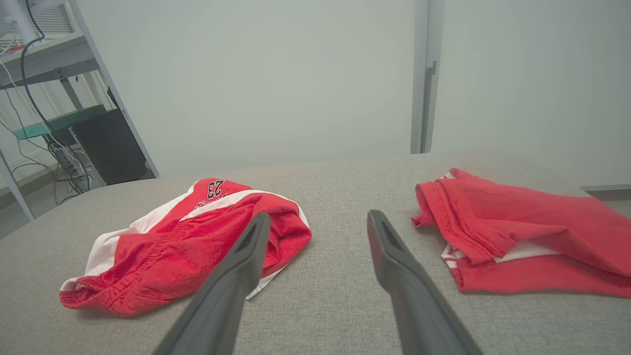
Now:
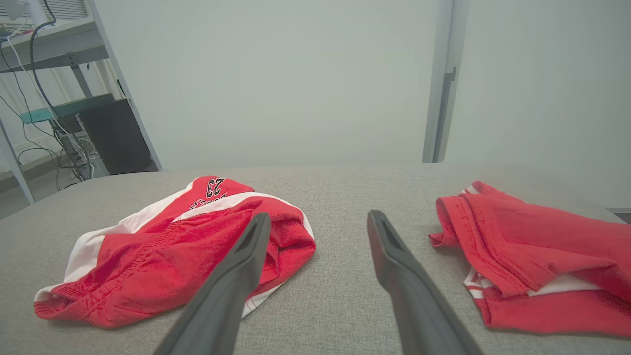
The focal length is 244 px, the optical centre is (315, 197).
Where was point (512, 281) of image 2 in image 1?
[480, 250]
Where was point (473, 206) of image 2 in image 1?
[447, 189]
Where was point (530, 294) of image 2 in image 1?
[496, 260]
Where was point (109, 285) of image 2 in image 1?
[129, 278]
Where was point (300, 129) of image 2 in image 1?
[292, 129]
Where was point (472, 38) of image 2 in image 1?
[449, 33]
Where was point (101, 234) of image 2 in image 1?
[116, 235]
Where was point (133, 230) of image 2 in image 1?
[144, 232]
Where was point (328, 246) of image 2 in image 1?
[322, 234]
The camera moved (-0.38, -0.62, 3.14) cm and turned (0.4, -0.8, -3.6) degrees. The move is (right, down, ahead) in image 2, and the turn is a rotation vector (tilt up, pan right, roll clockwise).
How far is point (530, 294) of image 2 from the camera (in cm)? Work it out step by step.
In image 1: (496, 260)
Lens distortion: too large to triangulate
Depth ≈ 18.7 cm
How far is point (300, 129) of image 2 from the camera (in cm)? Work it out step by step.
In image 1: (292, 129)
Lens distortion: small
With the camera's turn undone = (292, 129) rotated by (-0.4, 0.8, 3.6) degrees = (300, 130)
Parallax in y = 130 - 129 = 1 px, too small to triangulate
Depth ≈ 78.6 cm
